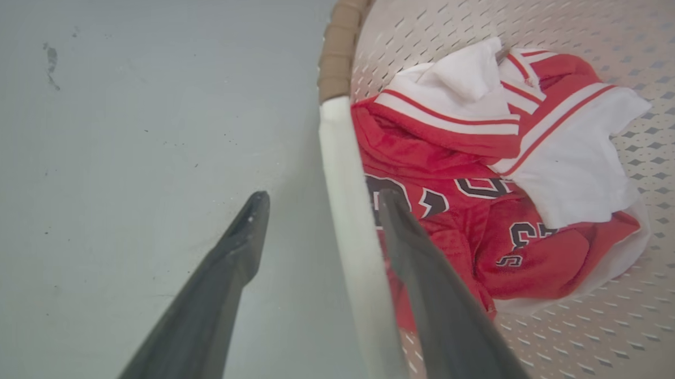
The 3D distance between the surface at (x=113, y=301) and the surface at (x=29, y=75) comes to 9 inches.
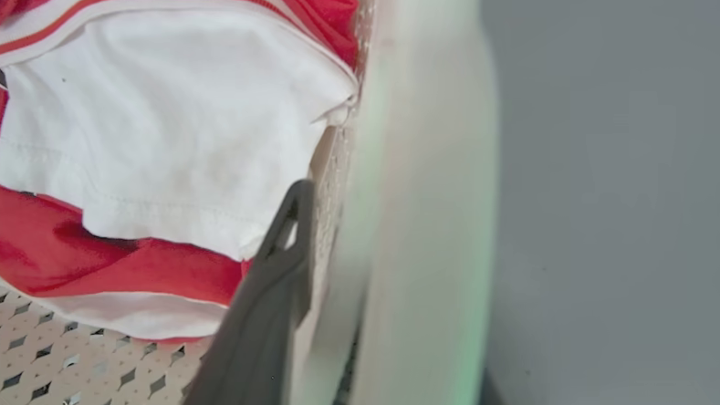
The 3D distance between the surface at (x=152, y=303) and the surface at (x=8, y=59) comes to 5 inches.
